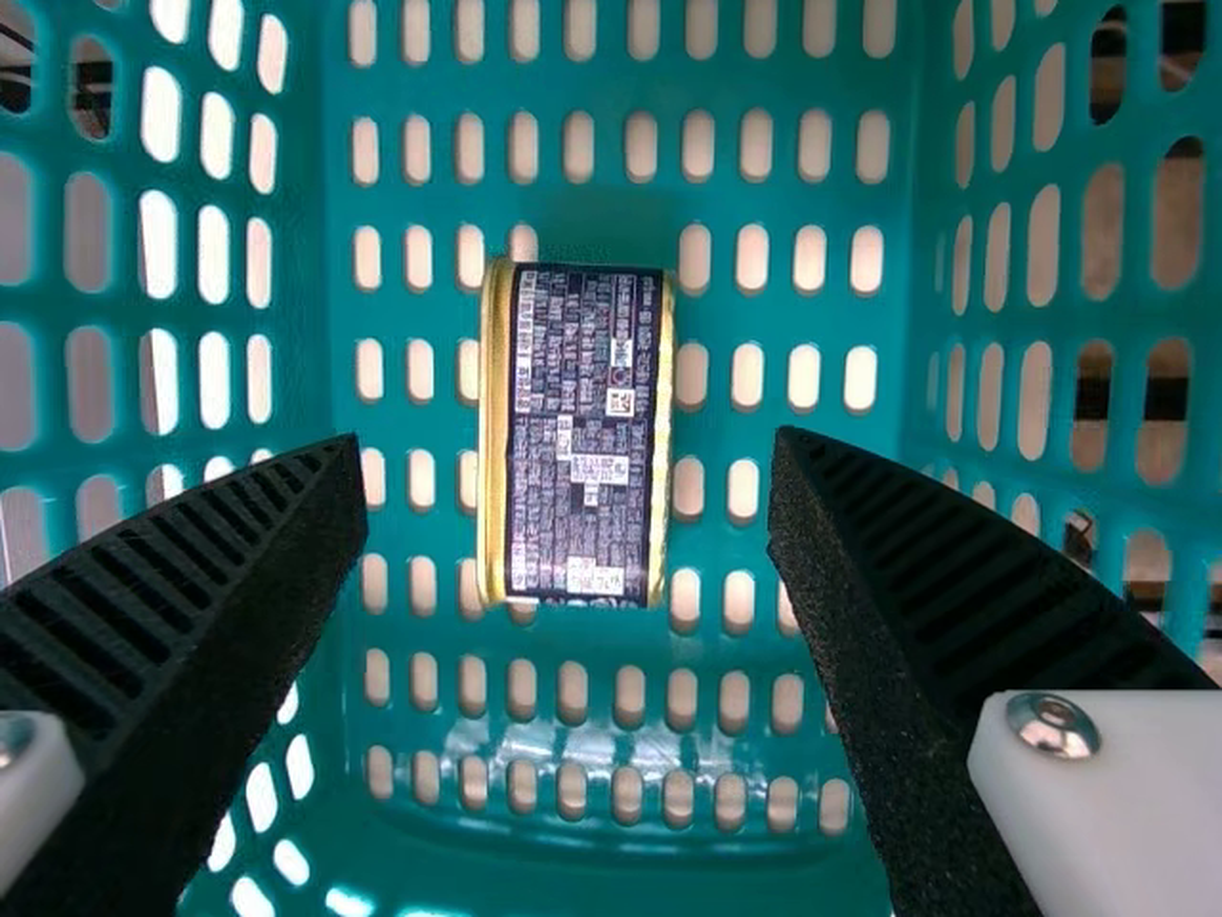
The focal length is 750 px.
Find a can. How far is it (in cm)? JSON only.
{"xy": [579, 436], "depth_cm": 19.8}
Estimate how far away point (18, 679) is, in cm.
7.7
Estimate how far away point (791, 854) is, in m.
0.26
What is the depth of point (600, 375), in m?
0.20
